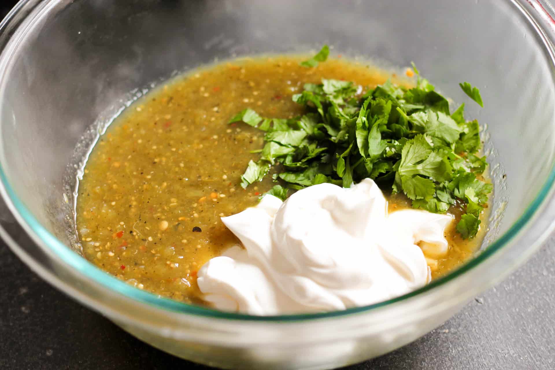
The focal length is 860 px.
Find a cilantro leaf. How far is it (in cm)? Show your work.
Location: (286, 137)
Edge pixels: (264, 137), (305, 137)
Size in pixels = 305 − 264 = 41 px
Real size ≈ 1.8 cm
Depth = focal length × real size / size in pixels = 860 × 1.8 / 41 = 37.8 cm
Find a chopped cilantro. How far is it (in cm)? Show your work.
Location: (378, 143)
Edge pixels: (229, 121), (485, 161)
Size in pixels = √((485 − 229)² + (161 − 121)²) = 259 px
Real size ≈ 10.6 cm
Depth = focal length × real size / size in pixels = 860 × 10.6 / 259 = 35.2 cm
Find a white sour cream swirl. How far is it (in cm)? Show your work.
Location: (322, 252)
Edge pixels: (200, 274), (451, 220)
Size in pixels = √((451 − 200)² + (274 − 220)²) = 257 px
Real size ≈ 9.2 cm
Depth = focal length × real size / size in pixels = 860 × 9.2 / 257 = 30.8 cm
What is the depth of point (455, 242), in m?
0.338
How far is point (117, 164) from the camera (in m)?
0.373
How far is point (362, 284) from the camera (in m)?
0.297
